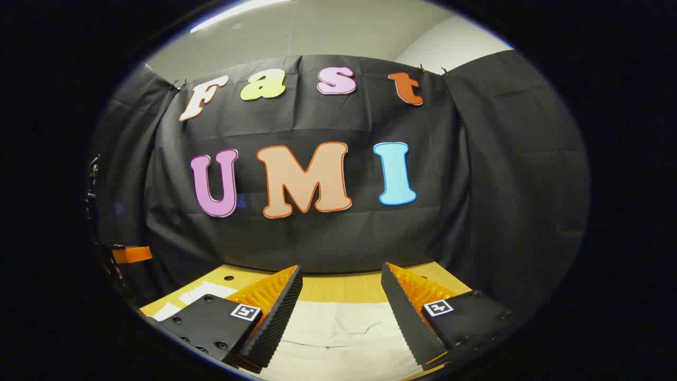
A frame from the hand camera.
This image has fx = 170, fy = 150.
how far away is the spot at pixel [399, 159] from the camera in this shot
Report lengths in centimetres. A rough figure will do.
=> 63 centimetres
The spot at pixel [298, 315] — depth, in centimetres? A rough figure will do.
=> 37 centimetres
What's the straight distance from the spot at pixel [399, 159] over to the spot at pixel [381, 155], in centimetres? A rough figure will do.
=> 8 centimetres
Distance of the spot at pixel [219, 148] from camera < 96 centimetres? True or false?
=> True
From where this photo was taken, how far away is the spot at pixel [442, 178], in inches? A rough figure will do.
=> 25 inches
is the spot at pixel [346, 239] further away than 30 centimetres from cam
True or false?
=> True
